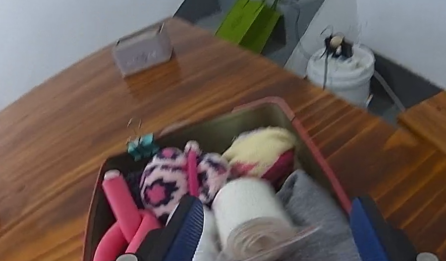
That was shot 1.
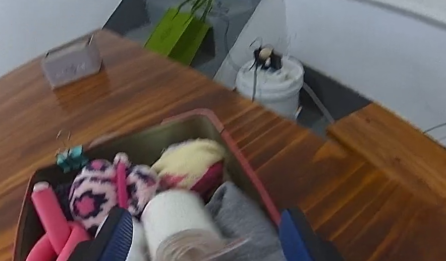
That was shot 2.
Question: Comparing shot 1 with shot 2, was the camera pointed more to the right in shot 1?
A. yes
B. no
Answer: B

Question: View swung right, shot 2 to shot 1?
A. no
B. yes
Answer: A

